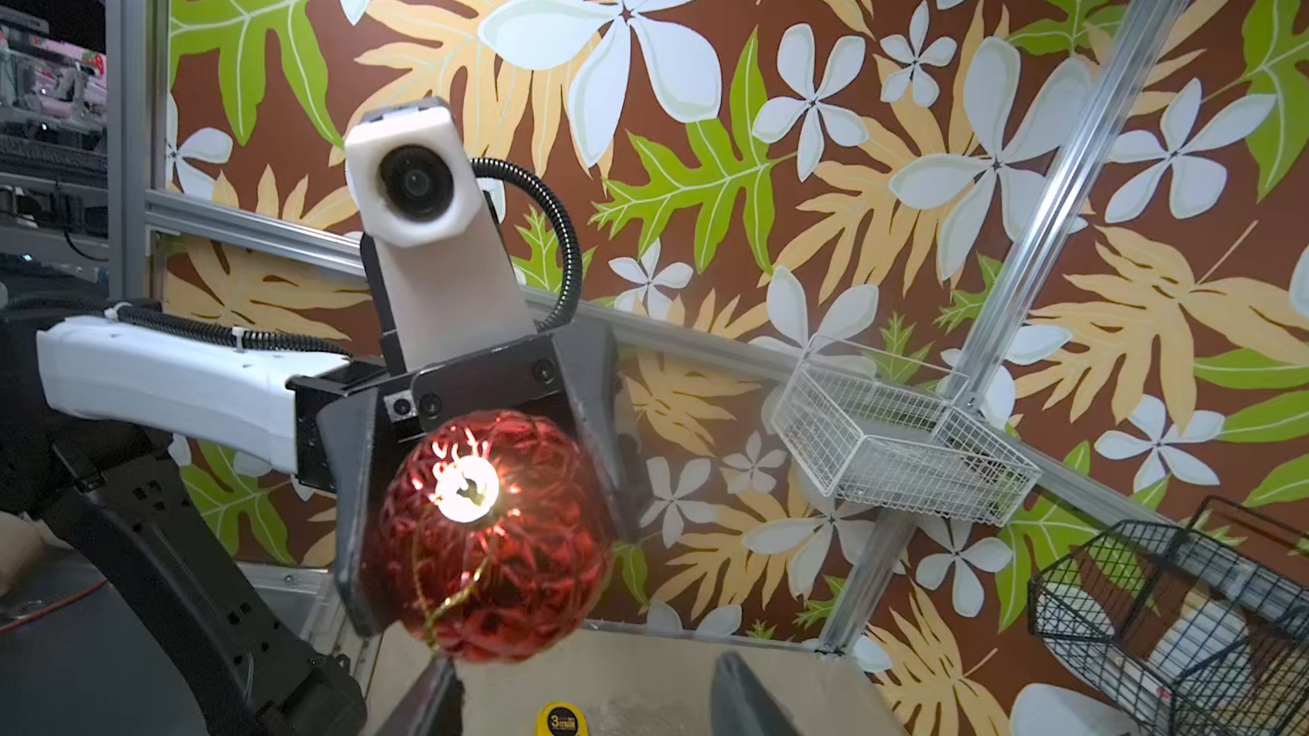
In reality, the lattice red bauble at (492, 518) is 50 millimeters wide.
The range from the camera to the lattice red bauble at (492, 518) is 106 millimeters.
